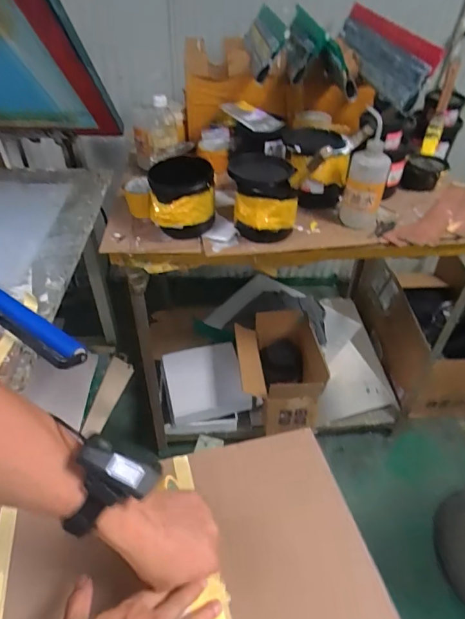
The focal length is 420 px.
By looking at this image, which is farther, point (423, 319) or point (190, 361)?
point (423, 319)

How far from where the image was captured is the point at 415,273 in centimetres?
195.6

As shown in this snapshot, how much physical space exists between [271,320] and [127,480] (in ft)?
3.280

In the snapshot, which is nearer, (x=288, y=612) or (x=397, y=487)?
(x=288, y=612)

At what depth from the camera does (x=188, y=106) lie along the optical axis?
109.0 cm

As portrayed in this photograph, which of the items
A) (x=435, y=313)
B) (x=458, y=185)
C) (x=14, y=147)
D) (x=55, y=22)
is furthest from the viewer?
(x=435, y=313)

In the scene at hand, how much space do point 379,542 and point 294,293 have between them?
3.034ft

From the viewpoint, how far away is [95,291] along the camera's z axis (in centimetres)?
145.2

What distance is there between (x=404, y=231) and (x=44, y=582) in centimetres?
84.4

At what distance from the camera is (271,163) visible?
0.811 m

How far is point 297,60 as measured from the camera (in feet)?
3.372

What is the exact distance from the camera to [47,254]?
71.1 centimetres

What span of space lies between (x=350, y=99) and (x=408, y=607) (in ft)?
4.401

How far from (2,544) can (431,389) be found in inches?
51.00

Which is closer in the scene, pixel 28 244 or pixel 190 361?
pixel 28 244

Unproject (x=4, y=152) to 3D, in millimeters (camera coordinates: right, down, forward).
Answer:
(-625, -430, 1140)

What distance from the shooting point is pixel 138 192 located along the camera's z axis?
0.863m

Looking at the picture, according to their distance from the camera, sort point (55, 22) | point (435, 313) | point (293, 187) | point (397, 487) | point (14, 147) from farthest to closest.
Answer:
point (435, 313)
point (397, 487)
point (14, 147)
point (293, 187)
point (55, 22)

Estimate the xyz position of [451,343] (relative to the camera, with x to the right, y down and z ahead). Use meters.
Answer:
(0.765, 0.118, 1.450)

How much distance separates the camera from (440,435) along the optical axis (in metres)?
1.412

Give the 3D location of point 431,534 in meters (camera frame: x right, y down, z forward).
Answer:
(0.588, 0.666, 1.230)

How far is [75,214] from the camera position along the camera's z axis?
0.824m

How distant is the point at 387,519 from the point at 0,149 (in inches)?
61.32
